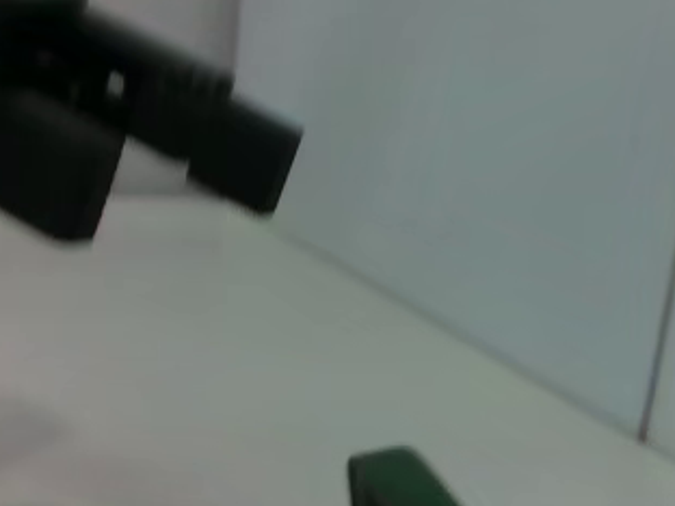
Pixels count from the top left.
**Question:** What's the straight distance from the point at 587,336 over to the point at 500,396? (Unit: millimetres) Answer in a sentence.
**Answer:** As the crow flies, the point at 587,336 to the point at 500,396 is 48 millimetres.

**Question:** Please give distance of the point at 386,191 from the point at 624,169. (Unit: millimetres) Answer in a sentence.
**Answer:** The straight-line distance between the point at 386,191 and the point at 624,169 is 188 millimetres.

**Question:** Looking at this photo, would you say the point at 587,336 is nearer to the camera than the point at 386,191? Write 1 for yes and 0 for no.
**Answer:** 1

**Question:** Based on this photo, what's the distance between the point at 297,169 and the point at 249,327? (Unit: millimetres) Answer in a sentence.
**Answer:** The distance of the point at 297,169 from the point at 249,327 is about 167 millimetres.

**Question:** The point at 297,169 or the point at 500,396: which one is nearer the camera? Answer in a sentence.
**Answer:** Of the point at 297,169 and the point at 500,396, the one in front from the camera's view is the point at 500,396.

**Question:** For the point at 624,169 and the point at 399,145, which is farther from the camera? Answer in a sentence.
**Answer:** When the point at 624,169 and the point at 399,145 are compared by camera distance, the farther is the point at 399,145.

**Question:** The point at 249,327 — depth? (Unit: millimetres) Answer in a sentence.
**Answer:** The distance from the camera to the point at 249,327 is 642 millimetres.

